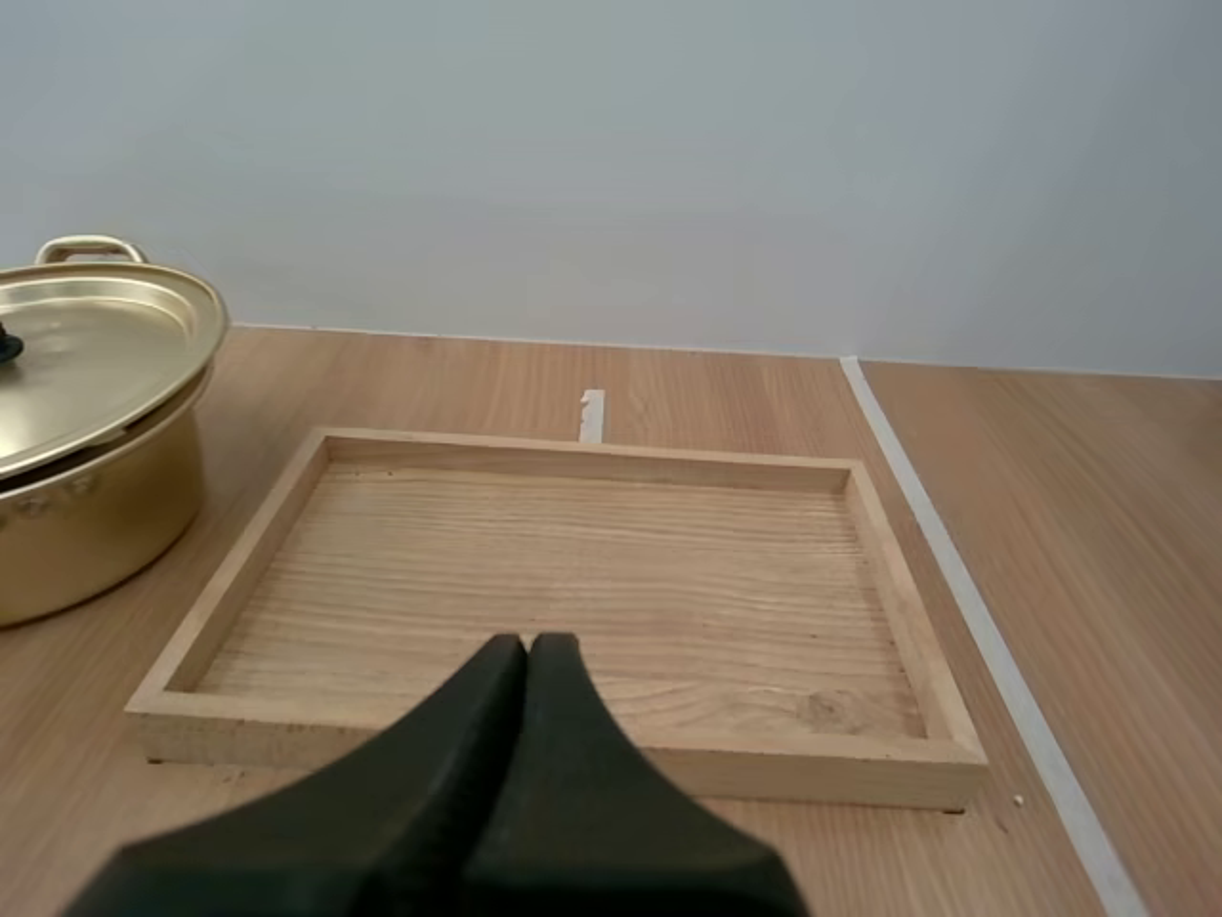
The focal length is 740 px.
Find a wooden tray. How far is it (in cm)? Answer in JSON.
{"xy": [573, 554], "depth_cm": 31.0}
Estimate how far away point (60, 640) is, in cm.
26.9
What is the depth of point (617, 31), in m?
0.381
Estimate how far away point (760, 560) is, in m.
0.312
